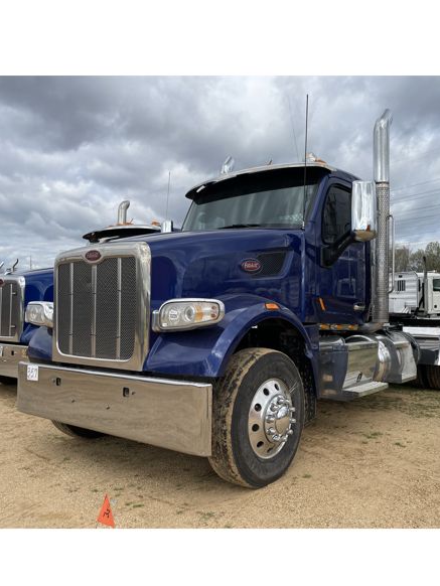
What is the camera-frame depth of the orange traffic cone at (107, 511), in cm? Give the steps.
Edges: (105, 495), (110, 528)
True size across the line of sight ≈ 21.1 cm
Size in pixels = sqrt((110 - 105)^2 + (528 - 495)^2) = 33 px
Focal length ≈ 460 px
Depth = focal length * true size / size in pixels = 460 * 21.1 / 33 = 294.1 cm
